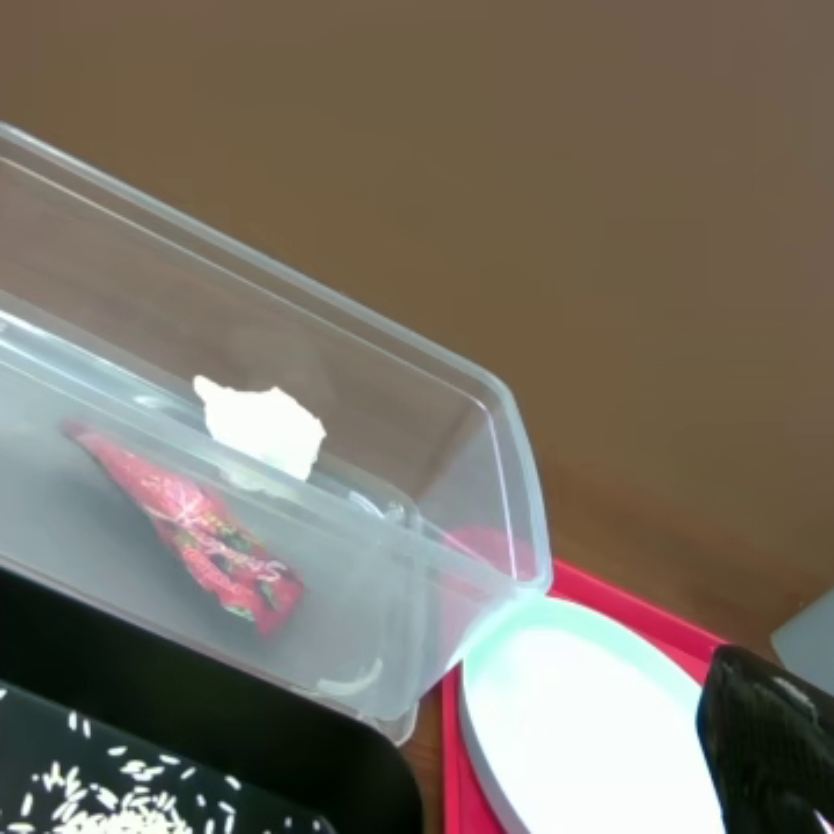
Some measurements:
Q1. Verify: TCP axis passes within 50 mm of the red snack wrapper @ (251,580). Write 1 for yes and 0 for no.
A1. 0

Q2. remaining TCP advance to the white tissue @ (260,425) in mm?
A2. approximately 266 mm

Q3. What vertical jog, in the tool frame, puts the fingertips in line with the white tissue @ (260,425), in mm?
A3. down 96 mm

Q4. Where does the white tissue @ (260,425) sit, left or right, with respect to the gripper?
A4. left

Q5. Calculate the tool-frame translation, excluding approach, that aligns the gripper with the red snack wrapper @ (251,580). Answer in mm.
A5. left 34 mm, down 106 mm

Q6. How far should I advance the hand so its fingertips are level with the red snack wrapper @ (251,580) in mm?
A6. approximately 156 mm

